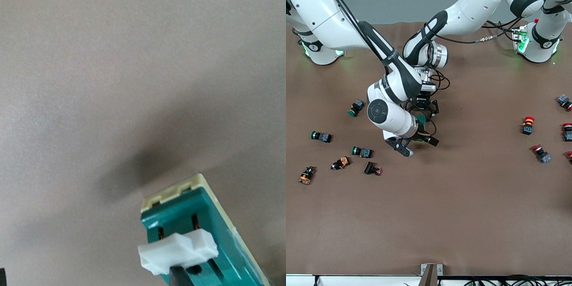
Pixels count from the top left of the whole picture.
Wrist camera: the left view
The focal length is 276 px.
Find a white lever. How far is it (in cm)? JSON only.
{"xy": [178, 253], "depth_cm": 14.3}
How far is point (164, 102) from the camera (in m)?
0.16
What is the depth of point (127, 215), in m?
0.20
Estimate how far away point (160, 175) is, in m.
0.18
